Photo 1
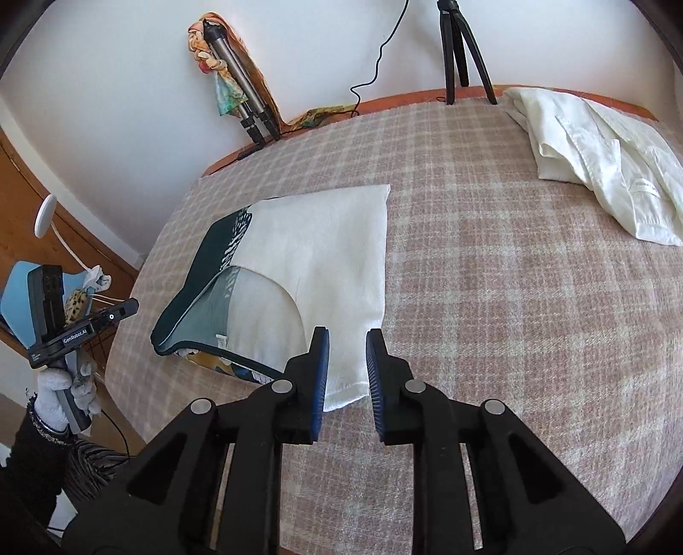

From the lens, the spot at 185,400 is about 8.7 inches away.
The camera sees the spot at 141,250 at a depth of 52.4 inches.
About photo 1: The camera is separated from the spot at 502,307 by 6.2 inches.
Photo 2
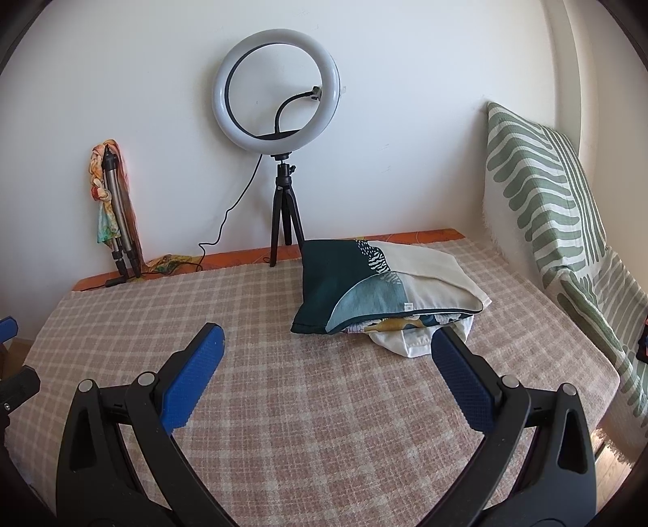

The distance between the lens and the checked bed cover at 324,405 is 9.7 inches.
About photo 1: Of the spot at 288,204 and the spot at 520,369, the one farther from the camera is the spot at 288,204.
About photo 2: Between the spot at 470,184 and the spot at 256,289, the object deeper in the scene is the spot at 470,184.
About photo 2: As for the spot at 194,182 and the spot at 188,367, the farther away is the spot at 194,182.
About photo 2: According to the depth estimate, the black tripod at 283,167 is 17.9 inches from the camera.
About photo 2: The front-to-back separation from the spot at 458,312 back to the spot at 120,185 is 3.1 inches.
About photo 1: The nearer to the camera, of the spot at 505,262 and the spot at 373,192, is the spot at 505,262.
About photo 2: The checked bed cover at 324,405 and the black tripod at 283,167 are 16.0 inches apart.
